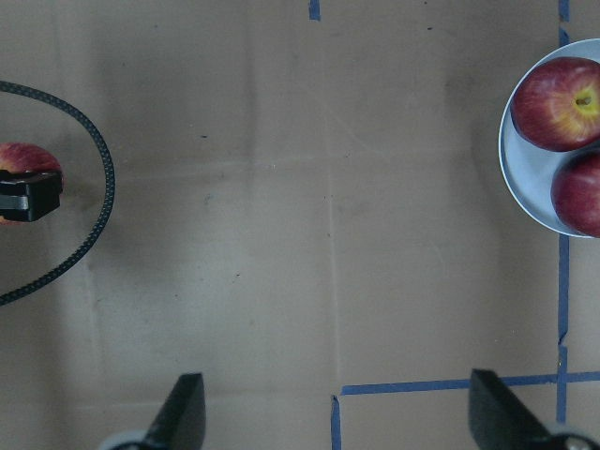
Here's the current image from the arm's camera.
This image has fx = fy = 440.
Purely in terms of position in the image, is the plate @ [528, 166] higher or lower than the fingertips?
higher
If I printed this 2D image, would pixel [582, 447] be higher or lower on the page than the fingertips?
lower
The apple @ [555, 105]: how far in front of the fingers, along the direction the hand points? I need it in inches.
8.2 in
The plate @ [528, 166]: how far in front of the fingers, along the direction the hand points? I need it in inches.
10.6 in
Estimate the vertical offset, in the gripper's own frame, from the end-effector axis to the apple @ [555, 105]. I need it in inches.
up by 5.2 in
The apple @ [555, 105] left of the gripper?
no
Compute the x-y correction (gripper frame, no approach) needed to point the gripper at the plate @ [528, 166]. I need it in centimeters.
right by 20.4 cm, up by 8.5 cm
